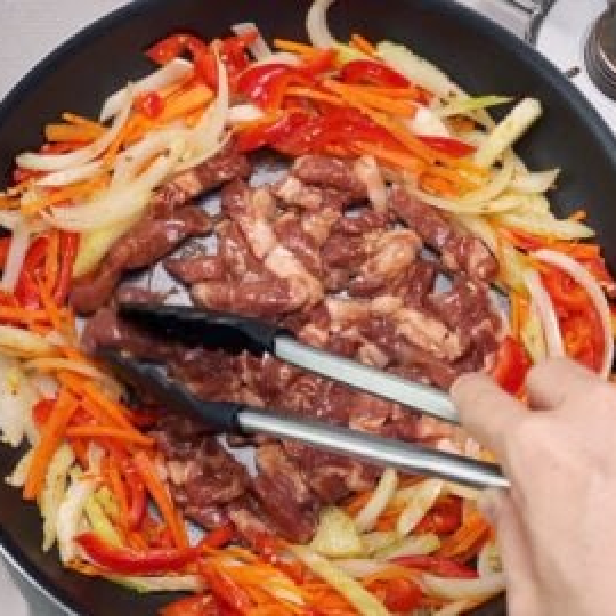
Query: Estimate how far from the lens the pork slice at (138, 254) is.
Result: approx. 75.6 centimetres
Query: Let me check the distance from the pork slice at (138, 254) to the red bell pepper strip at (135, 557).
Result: approx. 12.1 centimetres
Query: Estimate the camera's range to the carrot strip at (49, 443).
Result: approx. 73.4 centimetres
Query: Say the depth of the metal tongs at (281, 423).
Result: approx. 63.3 centimetres
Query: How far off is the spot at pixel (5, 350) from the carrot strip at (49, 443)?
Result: approx. 4.1 centimetres
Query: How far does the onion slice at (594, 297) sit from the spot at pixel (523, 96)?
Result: approx. 8.6 centimetres
